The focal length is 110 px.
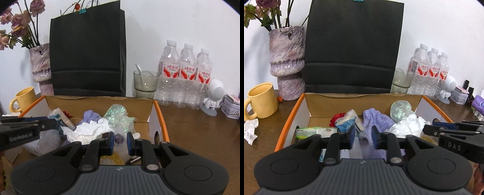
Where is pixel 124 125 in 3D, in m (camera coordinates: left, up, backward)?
(-0.008, -0.036, -0.228)

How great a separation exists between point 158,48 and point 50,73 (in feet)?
1.343

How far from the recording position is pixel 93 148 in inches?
3.07

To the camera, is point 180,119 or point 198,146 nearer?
point 198,146

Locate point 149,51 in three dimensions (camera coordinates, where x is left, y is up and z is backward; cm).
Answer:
(-9.9, 19.5, -34.4)

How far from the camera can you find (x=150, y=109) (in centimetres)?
27.3

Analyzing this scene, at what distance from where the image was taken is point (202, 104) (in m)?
0.356

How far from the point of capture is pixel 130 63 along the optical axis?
380mm

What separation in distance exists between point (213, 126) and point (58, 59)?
0.555 meters

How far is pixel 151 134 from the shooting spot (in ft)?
0.786

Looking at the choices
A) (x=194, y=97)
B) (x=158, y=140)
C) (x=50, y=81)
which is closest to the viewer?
(x=158, y=140)

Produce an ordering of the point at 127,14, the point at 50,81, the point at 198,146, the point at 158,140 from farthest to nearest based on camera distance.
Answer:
the point at 50,81
the point at 127,14
the point at 198,146
the point at 158,140

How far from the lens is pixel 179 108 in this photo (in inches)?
14.35

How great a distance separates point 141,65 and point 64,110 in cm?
30.2

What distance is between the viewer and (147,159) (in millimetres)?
65

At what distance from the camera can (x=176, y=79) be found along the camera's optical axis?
31.9cm

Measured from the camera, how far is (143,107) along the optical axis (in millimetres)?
272

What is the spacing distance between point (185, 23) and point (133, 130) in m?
0.394

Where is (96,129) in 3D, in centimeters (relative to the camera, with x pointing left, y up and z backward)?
(3.7, -3.3, -16.9)

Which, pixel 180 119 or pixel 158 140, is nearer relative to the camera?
pixel 158 140

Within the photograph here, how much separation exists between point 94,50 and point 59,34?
0.474 ft

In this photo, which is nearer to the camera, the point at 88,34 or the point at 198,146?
the point at 198,146
